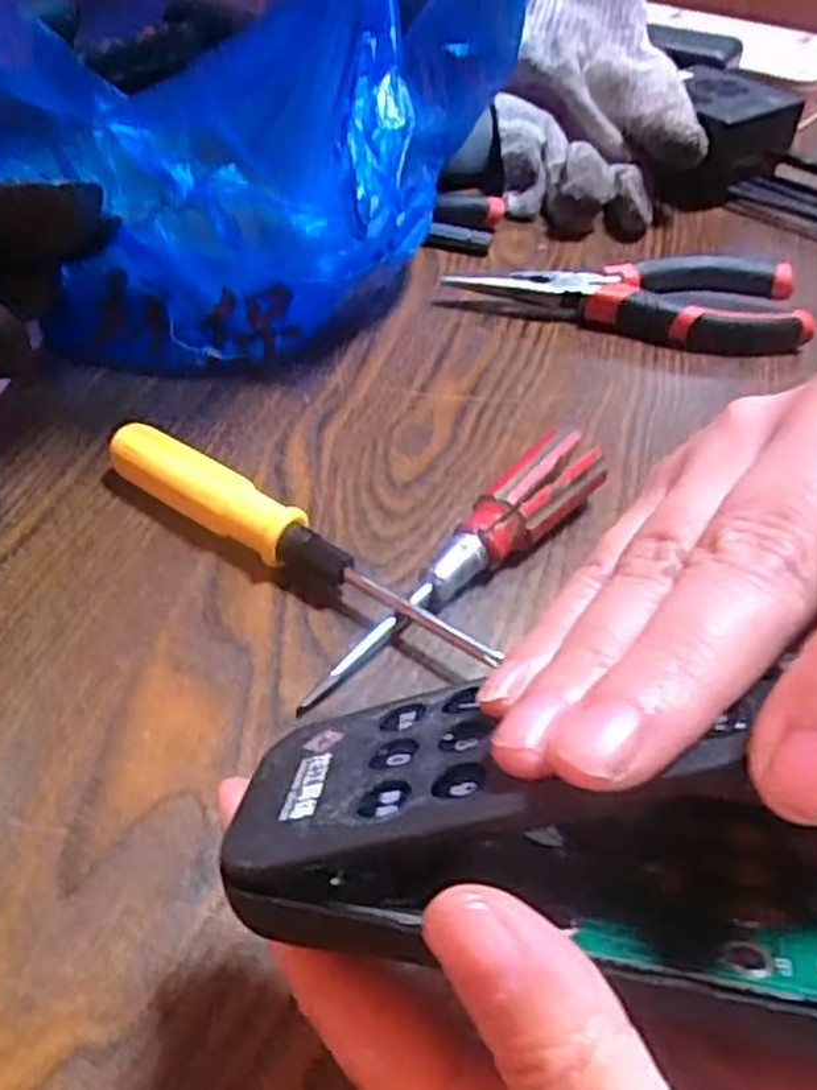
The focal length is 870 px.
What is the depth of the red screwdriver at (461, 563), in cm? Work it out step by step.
Edge pixels: (296, 715), (583, 437)
Actual span across the line of sight ≈ 12.7 cm
Apparent span = sqrt((583 - 296)^2 + (715 - 437)^2) = 400 px
Distance from the camera = focal length * actual span / apparent span = 870 * 12.7 / 400 = 27.6 cm
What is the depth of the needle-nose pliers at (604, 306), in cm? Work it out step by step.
Edge pixels: (444, 286), (804, 311)
Actual span across the line of sight ≈ 16.6 cm
Apparent span = sqrt((804 - 444)^2 + (311 - 286)^2) = 361 px
Distance from the camera = focal length * actual span / apparent span = 870 * 16.6 / 361 = 40.0 cm
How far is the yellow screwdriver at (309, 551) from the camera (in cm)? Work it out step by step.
Edge pixels: (111, 437), (501, 663)
Actual span across the line of sight ≈ 14.8 cm
Apparent span = sqrt((501 - 111)^2 + (663 - 437)^2) = 451 px
Distance from the camera = focal length * actual span / apparent span = 870 * 14.8 / 451 = 28.5 cm
